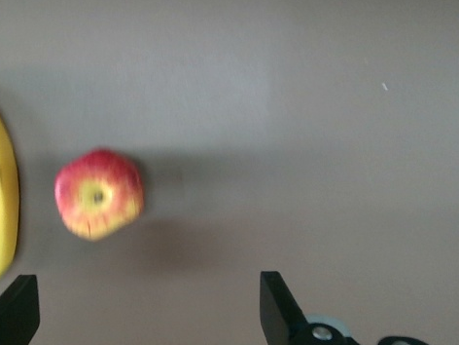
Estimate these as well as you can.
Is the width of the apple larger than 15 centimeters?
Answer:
no
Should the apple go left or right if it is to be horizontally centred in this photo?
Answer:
right
